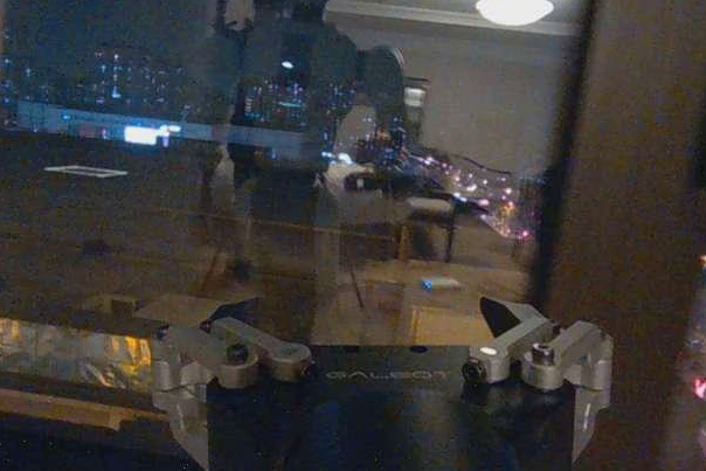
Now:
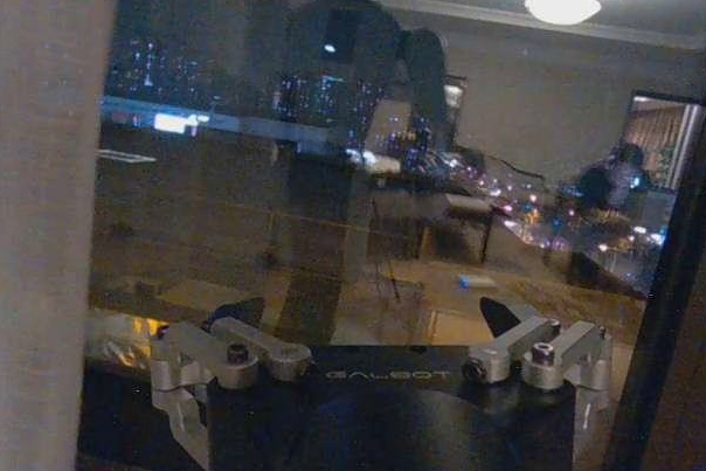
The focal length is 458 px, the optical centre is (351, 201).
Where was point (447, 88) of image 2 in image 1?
[409, 91]
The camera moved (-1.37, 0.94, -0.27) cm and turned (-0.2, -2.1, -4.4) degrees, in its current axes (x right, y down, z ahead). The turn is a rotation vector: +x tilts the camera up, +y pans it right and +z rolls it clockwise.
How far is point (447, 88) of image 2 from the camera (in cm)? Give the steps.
In image 1: (409, 91)
Lens distortion: small
Without the rotation = (409, 91) rotated by (0.2, 2.1, 4.4) degrees = (435, 94)
Disparity in x = 435 - 447 = -12 px
Pixels from centre = 435 - 351 = 84 px
Depth = (focal length · move right - pixels from centre · move ahead) / disparity = (458 · (-1.37) - 84 · (-0.27)) / (-12) = (-627.46 - (-22.68)) / (-12) = -604.78 / (-12) = 50.4 cm
